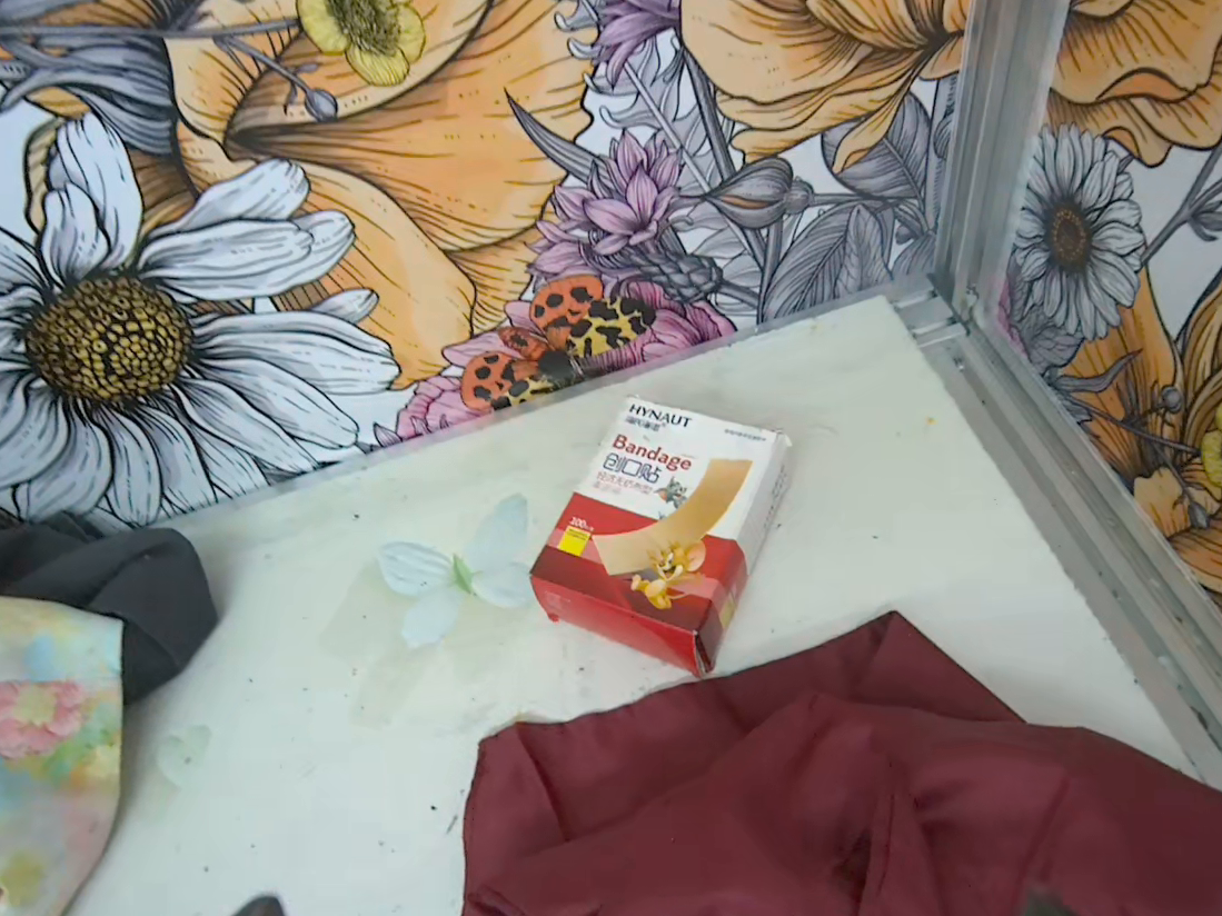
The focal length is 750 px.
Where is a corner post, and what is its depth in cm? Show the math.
Pixel: (979, 92)
Opposite edges: (965, 52), (1054, 71)
Size in the image = √((1054 - 965)² + (71 - 52)²) = 91 px
Physical size ≈ 5.1 cm
Distance from the camera = focal length · physical size / size in the image = 750 · 5.1 / 91 = 42.0 cm
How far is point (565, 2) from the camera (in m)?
0.39
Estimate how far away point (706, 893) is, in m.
0.24
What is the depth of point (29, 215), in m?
0.40
